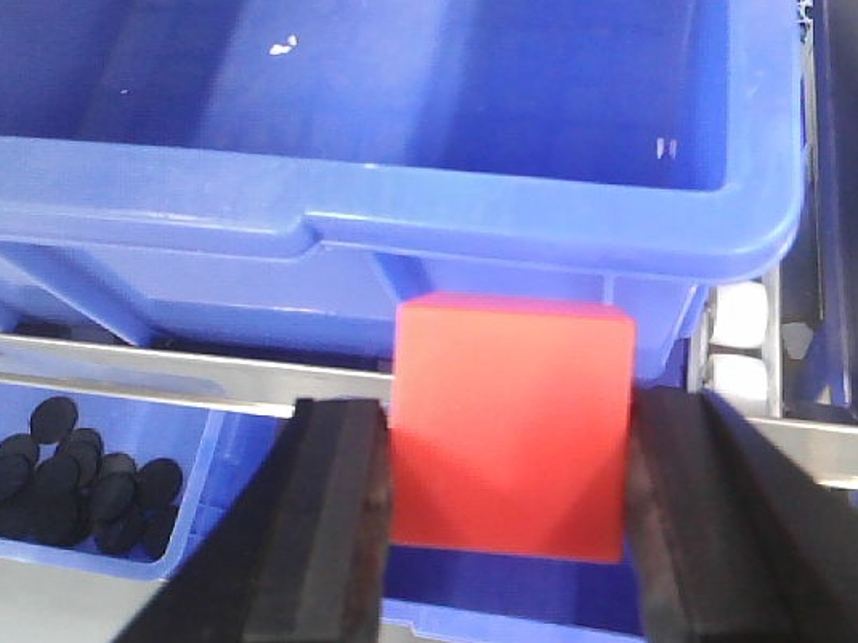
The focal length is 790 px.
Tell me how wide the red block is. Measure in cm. 3.3cm or so.
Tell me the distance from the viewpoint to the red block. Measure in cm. Approximately 10.7cm.
